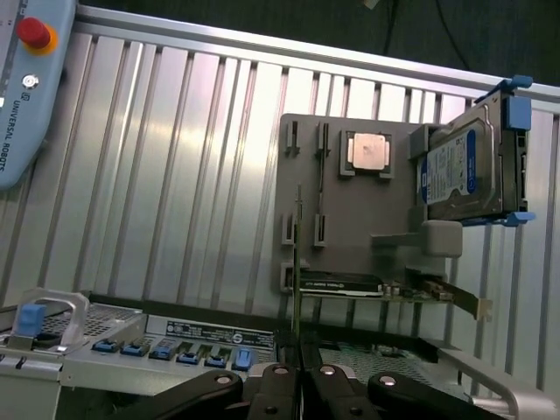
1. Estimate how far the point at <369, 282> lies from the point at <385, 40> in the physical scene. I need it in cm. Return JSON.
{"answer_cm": 125.7}
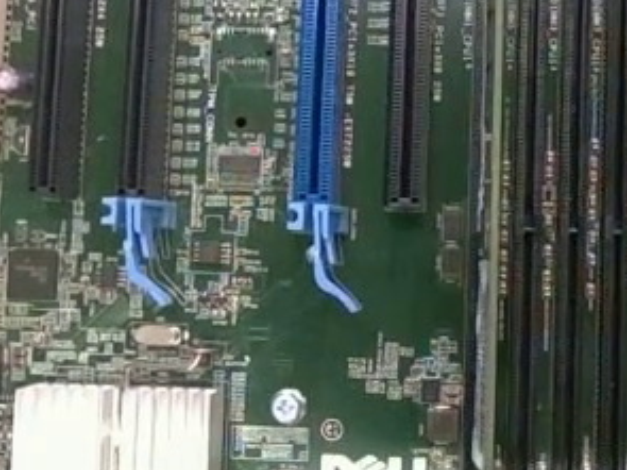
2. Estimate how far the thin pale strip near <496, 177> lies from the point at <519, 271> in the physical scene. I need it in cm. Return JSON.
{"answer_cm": 2.2}
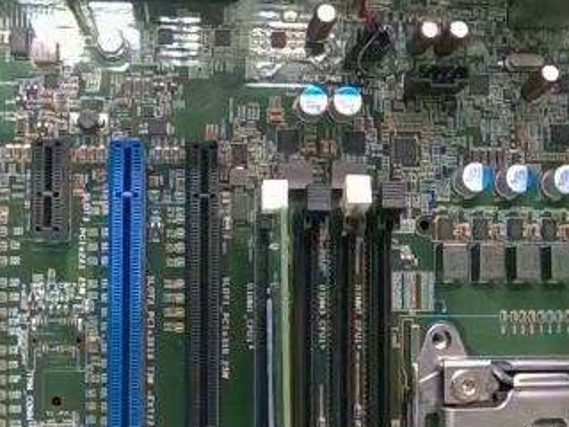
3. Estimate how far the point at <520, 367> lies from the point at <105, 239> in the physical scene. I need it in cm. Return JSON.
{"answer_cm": 12.1}
